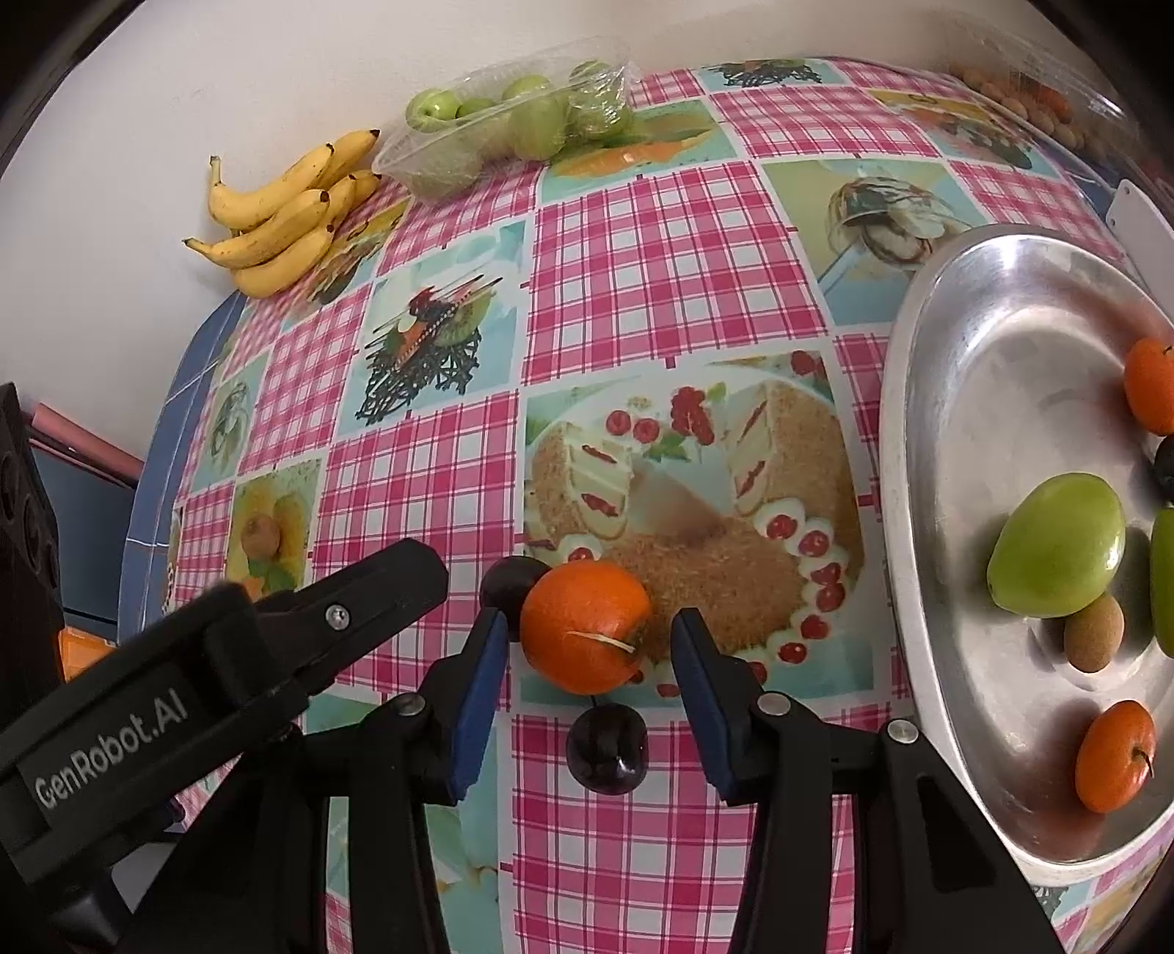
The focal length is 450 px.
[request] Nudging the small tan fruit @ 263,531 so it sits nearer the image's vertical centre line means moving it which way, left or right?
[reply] right
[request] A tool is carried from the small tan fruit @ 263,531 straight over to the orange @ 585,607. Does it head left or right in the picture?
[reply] right
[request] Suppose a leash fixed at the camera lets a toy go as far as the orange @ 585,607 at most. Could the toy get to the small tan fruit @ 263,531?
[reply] no
